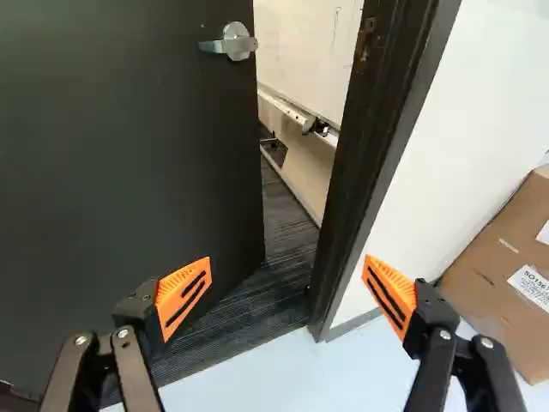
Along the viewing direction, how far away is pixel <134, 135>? About 0.453 meters
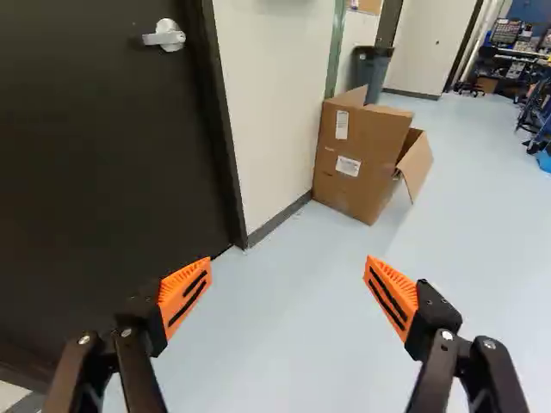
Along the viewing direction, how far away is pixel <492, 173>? About 1.982 meters
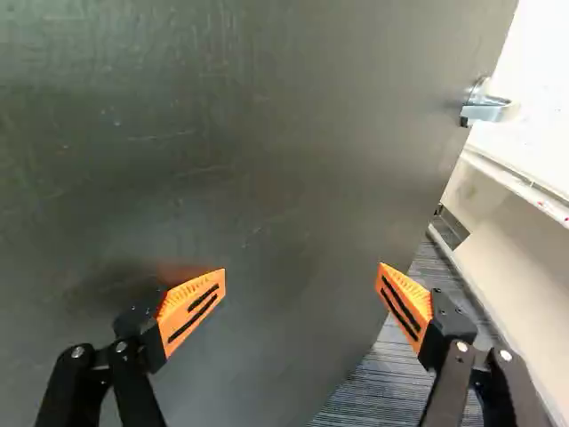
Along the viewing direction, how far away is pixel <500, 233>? About 1.114 meters
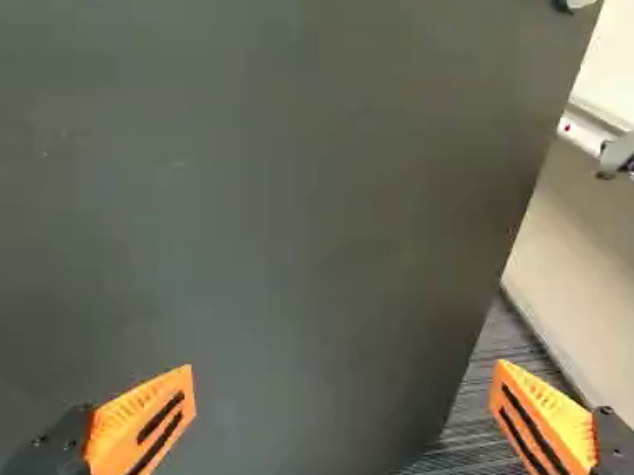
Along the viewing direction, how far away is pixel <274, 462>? About 0.540 meters
